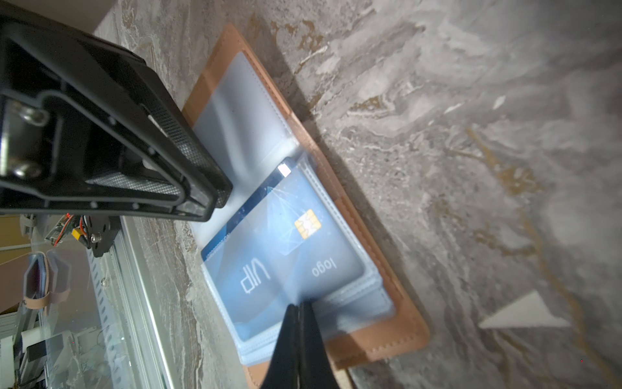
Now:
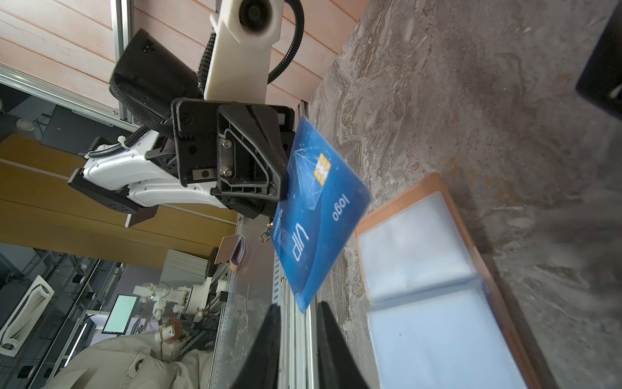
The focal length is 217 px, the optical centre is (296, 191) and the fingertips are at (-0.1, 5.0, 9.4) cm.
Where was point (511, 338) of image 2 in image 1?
[343, 206]
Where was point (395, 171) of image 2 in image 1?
[197, 65]
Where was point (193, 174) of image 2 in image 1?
out of view
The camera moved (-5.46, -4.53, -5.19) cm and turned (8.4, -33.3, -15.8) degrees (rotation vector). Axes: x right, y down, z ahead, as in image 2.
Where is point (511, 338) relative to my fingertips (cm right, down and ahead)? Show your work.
In image 1: (343, 206)
Lens distortion: small, but non-square pixels can throw off triangulation
Depth by eye ≈ 11.6 cm
Right of the camera ≈ 11.5 cm
Down from the camera ≈ 7.4 cm
Offset = (right, down, depth) - fingertips = (11.5, 7.4, 11.6) - (-0.1, 5.0, 9.4) = (11.6, 2.4, 2.2) cm
Is that point where the fingertips would close? no
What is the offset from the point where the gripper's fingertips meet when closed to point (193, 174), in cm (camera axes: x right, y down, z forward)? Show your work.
In image 1: out of view, so can't triangulate
Depth by eye ≈ 17.9 cm
Right of the camera = (x - centre x) * depth / focal length = (193 - 296) * 17.9 / 217 = -8.5 cm
Down from the camera = (y - centre y) * depth / focal length = (174 - 191) * 17.9 / 217 = -1.4 cm
Offset = (right, down, depth) - fingertips = (-8.5, -1.4, 17.9) - (-0.1, 5.0, 9.4) = (-8.4, -6.4, 8.5) cm
Is that point where the fingertips would close? no
